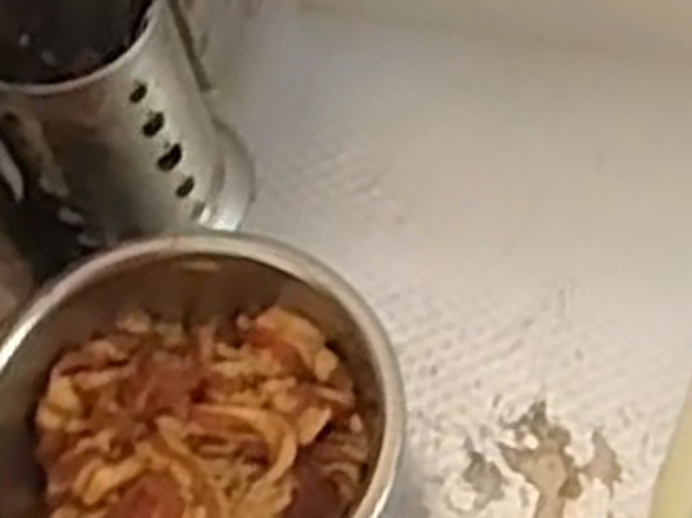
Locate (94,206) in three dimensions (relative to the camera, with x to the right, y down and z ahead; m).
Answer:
(-0.126, -0.026, 0.762)

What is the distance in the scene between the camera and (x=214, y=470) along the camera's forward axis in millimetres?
684

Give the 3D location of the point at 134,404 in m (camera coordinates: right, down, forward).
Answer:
(-0.098, 0.070, 0.693)

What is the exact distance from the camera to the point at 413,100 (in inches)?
33.50

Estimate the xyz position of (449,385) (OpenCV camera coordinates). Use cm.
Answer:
(5.4, 6.7, 74.4)

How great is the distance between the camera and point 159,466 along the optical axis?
0.675m

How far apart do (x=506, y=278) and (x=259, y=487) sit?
0.626 ft

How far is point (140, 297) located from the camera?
749 millimetres

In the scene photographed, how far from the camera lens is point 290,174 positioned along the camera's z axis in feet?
2.713

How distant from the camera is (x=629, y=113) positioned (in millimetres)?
820

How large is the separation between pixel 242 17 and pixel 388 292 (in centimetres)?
23.1

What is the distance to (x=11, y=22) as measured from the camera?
0.735m

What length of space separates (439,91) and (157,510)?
0.318m

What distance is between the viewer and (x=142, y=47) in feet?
2.198

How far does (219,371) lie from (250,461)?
0.048m

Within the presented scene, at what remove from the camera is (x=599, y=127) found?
818 mm
